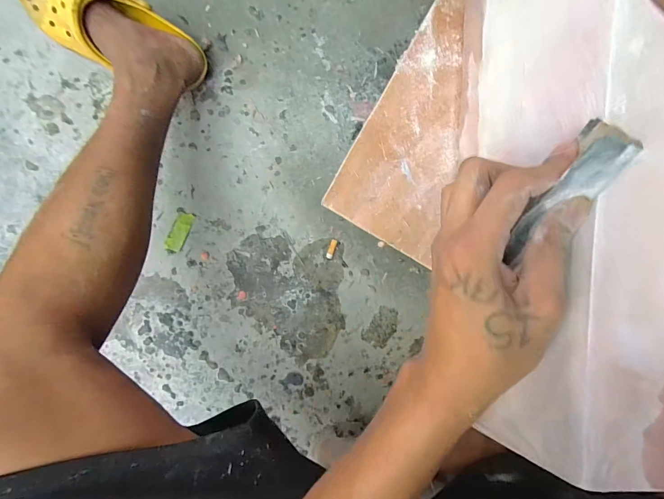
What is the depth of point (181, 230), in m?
0.563
